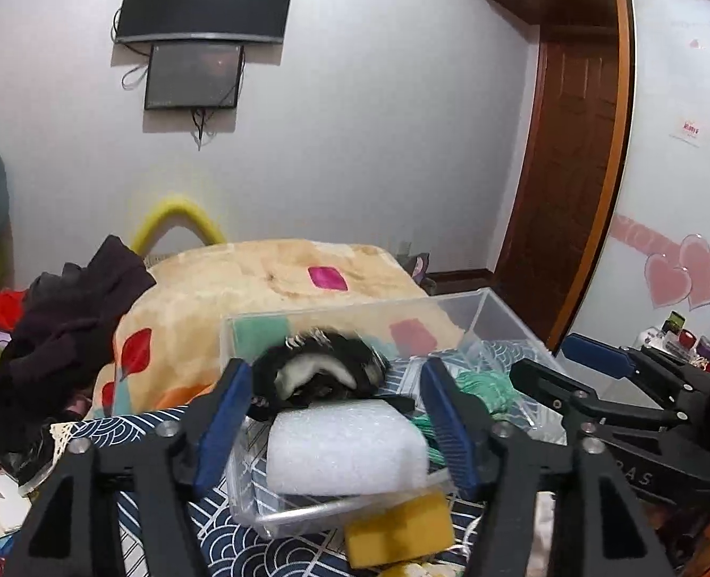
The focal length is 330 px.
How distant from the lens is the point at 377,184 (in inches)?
65.47

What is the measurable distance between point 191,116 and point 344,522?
1449mm

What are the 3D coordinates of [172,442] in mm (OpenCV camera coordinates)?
(-46, 40, 68)

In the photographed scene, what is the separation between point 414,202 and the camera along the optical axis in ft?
5.964

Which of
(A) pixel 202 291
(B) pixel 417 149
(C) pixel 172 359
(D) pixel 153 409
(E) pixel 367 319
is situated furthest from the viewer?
(B) pixel 417 149

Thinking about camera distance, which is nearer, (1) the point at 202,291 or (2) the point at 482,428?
(2) the point at 482,428

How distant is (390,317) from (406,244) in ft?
5.588

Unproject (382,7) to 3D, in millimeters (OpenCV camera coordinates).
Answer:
(163, -1387, 1168)

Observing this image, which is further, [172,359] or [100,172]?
[100,172]

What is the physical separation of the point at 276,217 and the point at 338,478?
149.0 cm

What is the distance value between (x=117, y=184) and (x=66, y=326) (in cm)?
90.8

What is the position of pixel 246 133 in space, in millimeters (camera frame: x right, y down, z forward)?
(-465, -677, 1254)

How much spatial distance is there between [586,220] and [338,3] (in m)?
1.773

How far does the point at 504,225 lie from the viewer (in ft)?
7.142

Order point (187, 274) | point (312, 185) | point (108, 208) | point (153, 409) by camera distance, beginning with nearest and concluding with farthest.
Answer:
point (153, 409)
point (187, 274)
point (108, 208)
point (312, 185)

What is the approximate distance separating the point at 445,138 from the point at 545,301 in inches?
47.96

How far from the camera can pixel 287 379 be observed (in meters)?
0.192

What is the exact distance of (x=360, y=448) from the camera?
138mm

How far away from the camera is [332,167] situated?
151.0cm

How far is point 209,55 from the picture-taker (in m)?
0.957

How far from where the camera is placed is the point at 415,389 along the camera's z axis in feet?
0.970

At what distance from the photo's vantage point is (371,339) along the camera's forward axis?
294 millimetres

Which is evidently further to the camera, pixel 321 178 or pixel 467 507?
pixel 321 178
